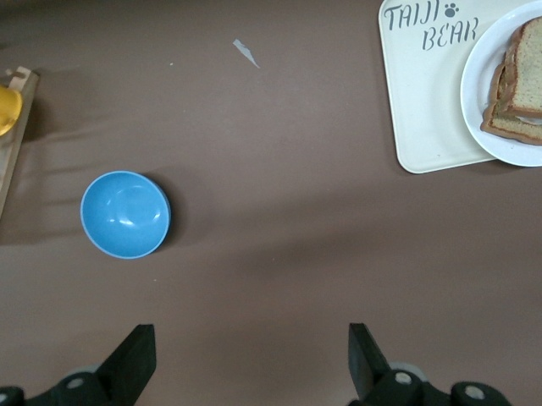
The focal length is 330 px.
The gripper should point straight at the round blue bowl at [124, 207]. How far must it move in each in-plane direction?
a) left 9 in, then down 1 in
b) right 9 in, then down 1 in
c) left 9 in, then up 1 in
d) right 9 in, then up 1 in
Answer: c
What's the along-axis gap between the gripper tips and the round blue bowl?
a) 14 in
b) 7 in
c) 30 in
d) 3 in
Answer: a
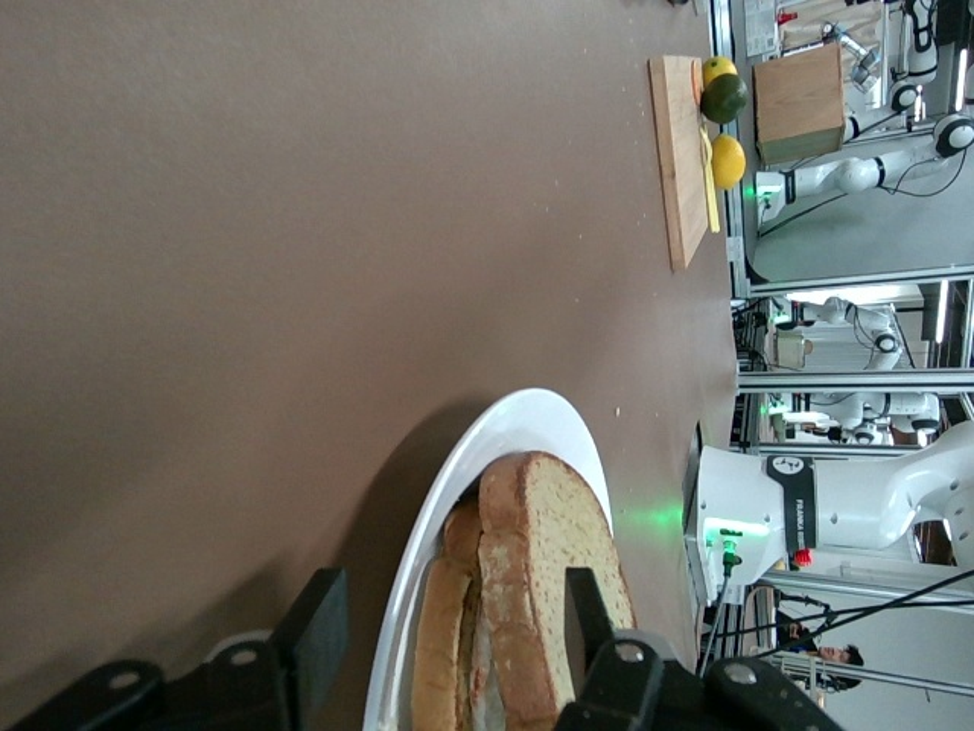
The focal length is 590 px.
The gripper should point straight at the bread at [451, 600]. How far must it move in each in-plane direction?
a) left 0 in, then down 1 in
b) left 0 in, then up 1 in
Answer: a
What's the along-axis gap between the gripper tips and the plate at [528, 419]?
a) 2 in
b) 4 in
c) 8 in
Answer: b
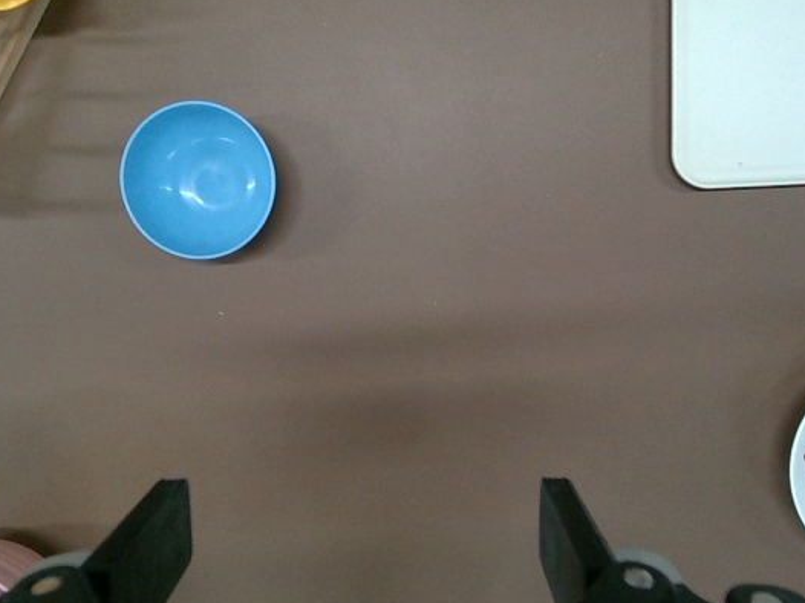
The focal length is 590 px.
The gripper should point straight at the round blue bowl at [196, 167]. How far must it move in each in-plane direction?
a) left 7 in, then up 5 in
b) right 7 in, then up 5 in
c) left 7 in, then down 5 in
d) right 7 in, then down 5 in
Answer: a
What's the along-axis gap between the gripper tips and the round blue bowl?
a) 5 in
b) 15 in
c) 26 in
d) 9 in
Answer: b
